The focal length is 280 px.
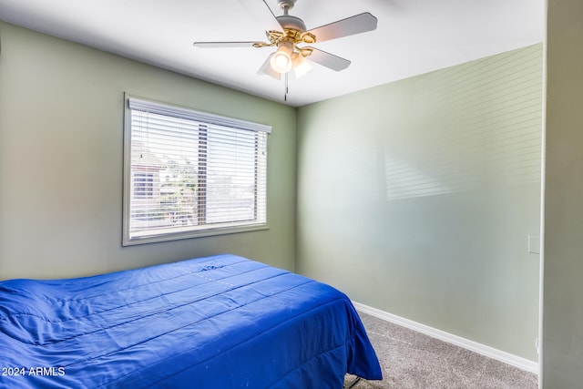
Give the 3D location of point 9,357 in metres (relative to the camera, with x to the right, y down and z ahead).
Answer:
(-1.12, 0.65, 1.10)

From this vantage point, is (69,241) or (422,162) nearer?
(69,241)

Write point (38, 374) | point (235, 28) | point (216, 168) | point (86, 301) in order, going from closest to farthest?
point (38, 374), point (86, 301), point (235, 28), point (216, 168)

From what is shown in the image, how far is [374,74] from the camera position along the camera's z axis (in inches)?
106

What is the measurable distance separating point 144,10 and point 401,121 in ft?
7.69

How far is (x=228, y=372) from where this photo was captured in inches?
47.9

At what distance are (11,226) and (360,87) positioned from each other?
3.23m

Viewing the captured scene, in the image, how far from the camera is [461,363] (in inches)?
86.1

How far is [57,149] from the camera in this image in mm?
2078

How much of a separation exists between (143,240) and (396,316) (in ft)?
8.49

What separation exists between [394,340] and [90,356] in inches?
92.2

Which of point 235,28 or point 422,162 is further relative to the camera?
point 422,162

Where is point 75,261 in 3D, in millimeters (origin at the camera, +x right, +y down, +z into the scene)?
(-1691, 527, 2168)

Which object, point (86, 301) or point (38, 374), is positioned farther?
point (86, 301)

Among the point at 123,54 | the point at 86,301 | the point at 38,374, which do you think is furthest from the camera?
the point at 123,54

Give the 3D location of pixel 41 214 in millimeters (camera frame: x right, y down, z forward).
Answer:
(-1822, 146, 2021)

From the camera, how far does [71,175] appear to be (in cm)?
214

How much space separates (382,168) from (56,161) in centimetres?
286

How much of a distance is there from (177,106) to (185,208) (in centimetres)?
100

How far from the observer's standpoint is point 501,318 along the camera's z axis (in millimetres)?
2244

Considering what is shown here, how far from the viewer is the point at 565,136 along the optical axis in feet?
4.40

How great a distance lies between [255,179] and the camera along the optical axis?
3.45m

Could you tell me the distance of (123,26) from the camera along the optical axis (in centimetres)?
196
